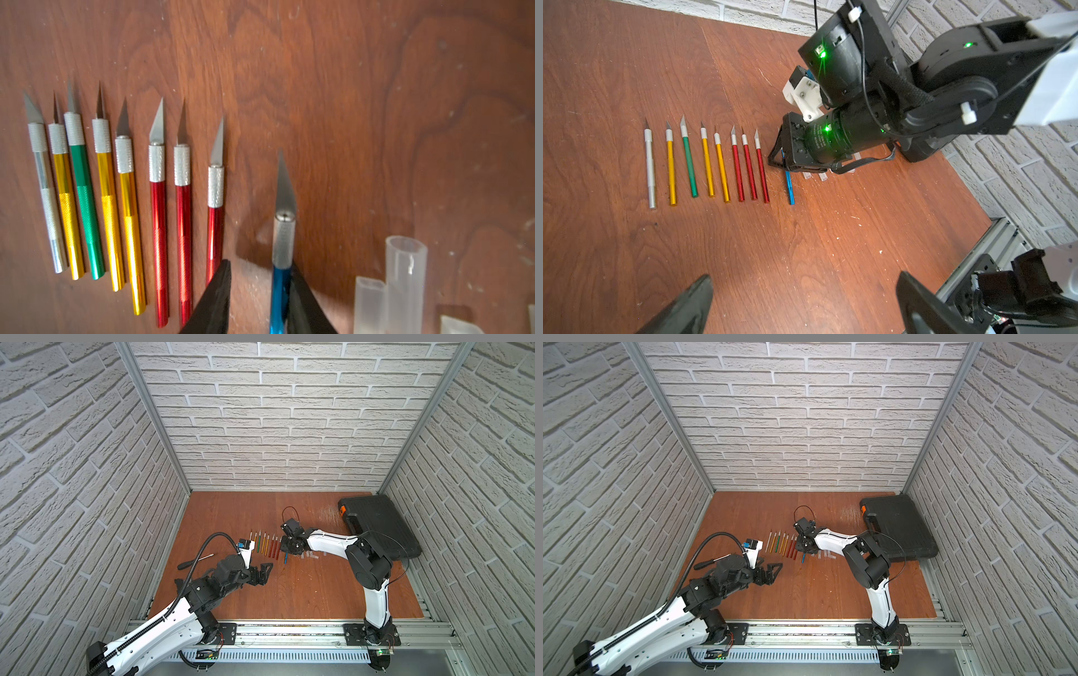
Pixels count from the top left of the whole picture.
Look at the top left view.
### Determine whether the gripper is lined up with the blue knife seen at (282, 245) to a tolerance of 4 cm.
yes

